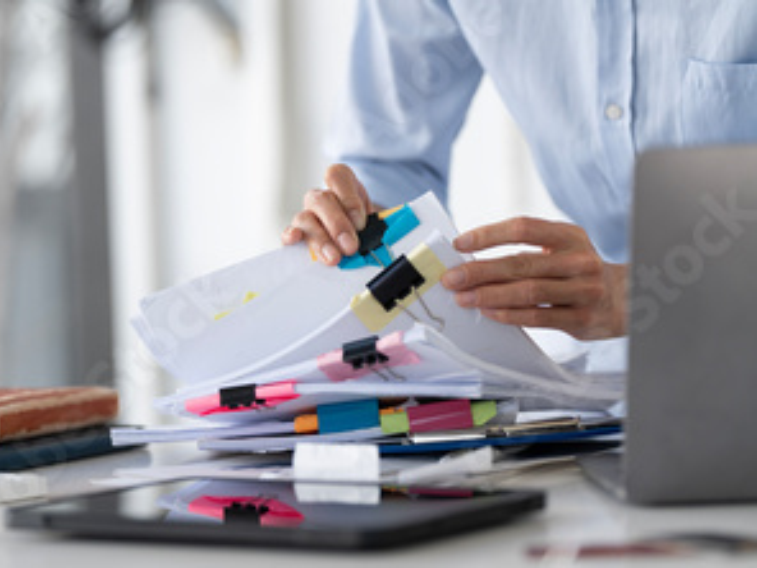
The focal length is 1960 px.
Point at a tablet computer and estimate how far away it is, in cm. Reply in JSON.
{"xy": [274, 515], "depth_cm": 92.9}
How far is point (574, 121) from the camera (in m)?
1.525
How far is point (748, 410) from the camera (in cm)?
93.4
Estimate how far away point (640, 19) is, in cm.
144.7
